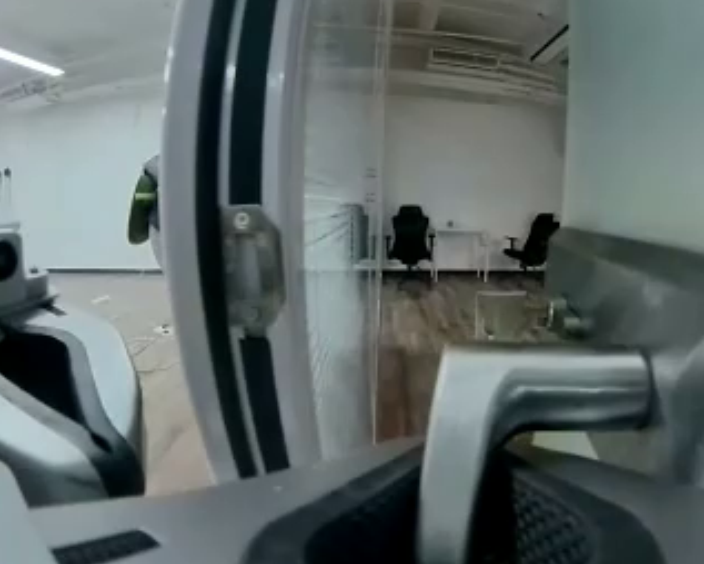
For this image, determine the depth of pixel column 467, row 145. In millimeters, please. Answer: ~4614 millimeters
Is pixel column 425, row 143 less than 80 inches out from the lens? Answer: no
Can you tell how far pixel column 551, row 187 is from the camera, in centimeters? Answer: ~458.7 centimeters
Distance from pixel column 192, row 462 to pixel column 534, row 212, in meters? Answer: ~5.235 meters
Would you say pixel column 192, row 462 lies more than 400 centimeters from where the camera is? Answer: no
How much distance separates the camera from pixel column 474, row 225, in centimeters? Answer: ~483.2 centimeters
